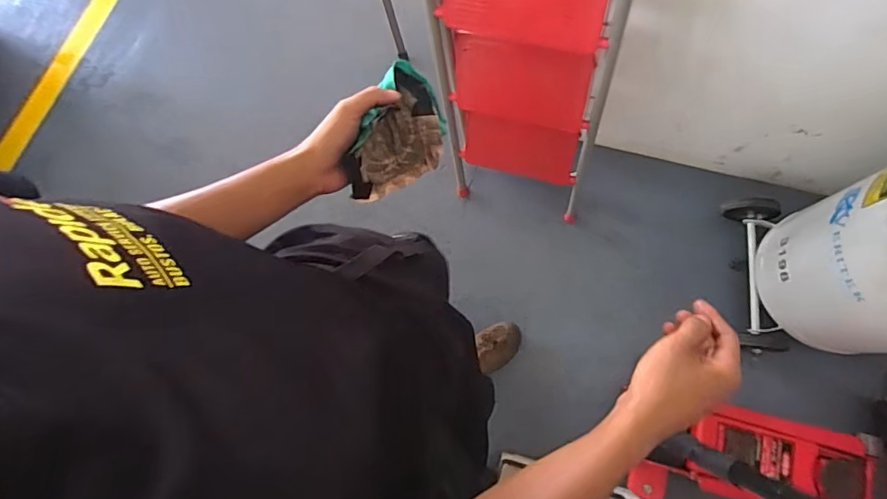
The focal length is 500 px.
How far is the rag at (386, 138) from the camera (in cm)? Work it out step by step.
Opposite edges: (418, 71), (355, 201)
Physical size ≈ 17.0 cm
Apparent size = √((418 - 355)² + (201 - 71)²) = 144 px
Distance = focal length · physical size / apparent size = 500 · 17.0 / 144 = 59.0 cm
